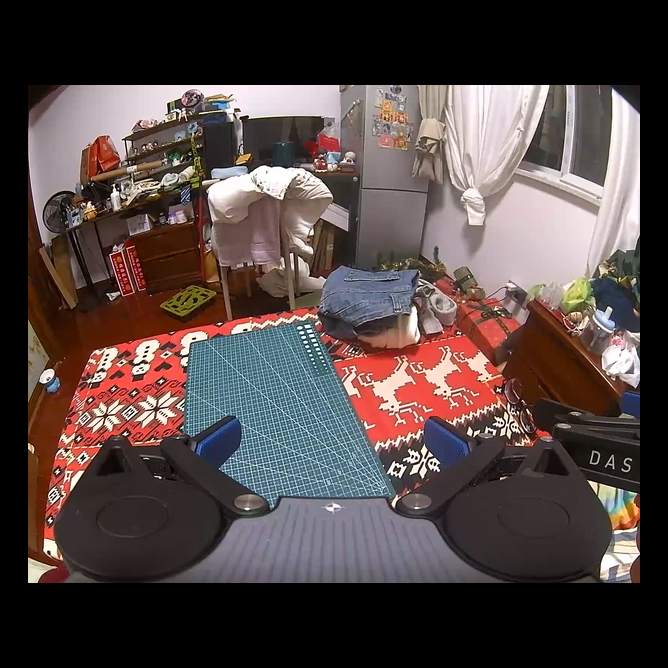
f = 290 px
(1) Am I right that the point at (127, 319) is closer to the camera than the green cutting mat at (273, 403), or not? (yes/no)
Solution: No
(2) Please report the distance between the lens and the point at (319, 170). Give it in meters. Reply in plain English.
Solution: Approximately 1.52 meters.
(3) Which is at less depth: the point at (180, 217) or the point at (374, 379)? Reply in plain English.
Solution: The point at (374, 379) is closest.
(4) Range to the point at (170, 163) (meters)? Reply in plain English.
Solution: I'd say 1.46 meters.
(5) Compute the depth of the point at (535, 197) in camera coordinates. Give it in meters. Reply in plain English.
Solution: Depth: 1.00 meters.
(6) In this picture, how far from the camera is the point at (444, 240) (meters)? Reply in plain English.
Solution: About 1.70 meters.
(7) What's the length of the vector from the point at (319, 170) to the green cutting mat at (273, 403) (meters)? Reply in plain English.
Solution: roughly 1.62 meters
